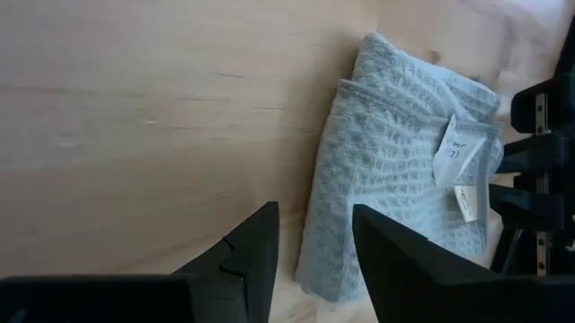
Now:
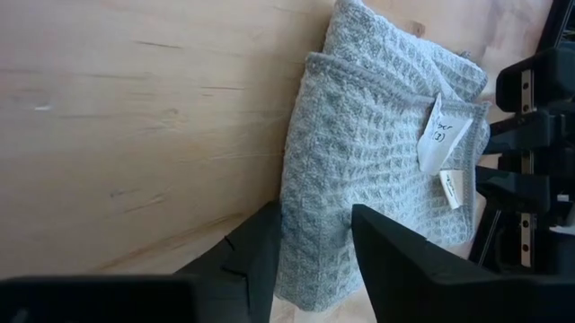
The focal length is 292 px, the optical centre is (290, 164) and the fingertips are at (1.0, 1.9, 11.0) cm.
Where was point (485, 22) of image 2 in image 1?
[500, 49]
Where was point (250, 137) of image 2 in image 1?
[288, 148]
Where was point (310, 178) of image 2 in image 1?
[338, 184]
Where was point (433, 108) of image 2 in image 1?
[447, 127]
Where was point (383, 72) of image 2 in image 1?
[402, 96]
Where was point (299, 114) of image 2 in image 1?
[331, 130]
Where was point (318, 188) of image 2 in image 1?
[344, 193]
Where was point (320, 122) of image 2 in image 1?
[348, 137]
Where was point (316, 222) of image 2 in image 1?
[341, 222]
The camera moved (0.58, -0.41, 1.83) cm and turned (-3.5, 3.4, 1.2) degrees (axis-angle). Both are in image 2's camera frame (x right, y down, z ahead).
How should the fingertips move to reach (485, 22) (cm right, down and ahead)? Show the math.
In image 1: (500, 49)
Lens distortion: small
Without the rotation = (500, 49) rotated by (3.5, -3.4, -1.2) degrees = (477, 29)
Shift in x = 477 - 485 = -8 px, too small to triangulate
Depth by eye ≈ 23.9 cm
Right of the camera ≈ 16.2 cm
Down from the camera ≈ -11.8 cm
From the fingertips = (right, down, depth) - fingertips = (16.2, -11.8, 23.9) - (1.0, 1.9, 11.0) = (15.2, -13.7, 12.9) cm
Between the fingers? no
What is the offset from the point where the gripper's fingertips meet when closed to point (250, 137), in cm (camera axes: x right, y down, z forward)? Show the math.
In image 1: (288, 148)
Lens distortion: small
Without the rotation = (288, 148) rotated by (3.5, -3.4, -1.2) degrees = (270, 130)
Shift in x = 270 - 250 = 20 px
Pixels from centre = 270 - 290 = -20 px
Depth = (focal length * move right - pixels from centre * move ahead) / shift = (292 * 0.58 - (-20) * 1.83) / 20 = (169.36 - (-36.6)) / 20 = 205.96 / 20 = 10.3 cm
Right of the camera = (x - centre x) * depth / focal length = (250 - 290) * 10.3 / 292 = -1.4 cm
Down from the camera = (y - centre y) * depth / focal length = (137 - 164) * 10.3 / 292 = -1.0 cm
From the fingertips = (right, down, depth) - fingertips = (-1.4, -1.0, 10.3) - (1.0, 1.9, 11.0) = (-2.4, -2.9, -0.7) cm
Between the fingers? no
